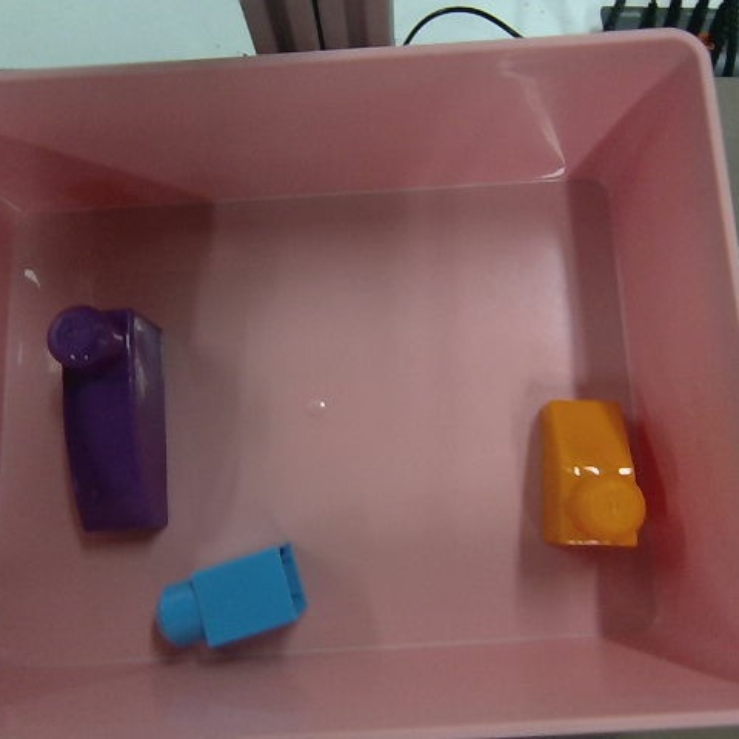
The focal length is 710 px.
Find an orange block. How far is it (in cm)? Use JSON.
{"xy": [593, 499], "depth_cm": 27.3}
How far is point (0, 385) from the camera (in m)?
0.340
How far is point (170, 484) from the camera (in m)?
0.332
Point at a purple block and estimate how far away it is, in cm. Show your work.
Position in the image: (108, 350)
Endpoints: (103, 311), (115, 529)
Size in the image = sqrt((115 - 103)**2 + (529 - 311)**2) = 218 px
Actual size ~ 9.5 cm
Distance from the camera = focal length * actual size / size in the image = 710 * 9.5 / 218 = 30.9 cm
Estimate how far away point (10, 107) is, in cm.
28.2
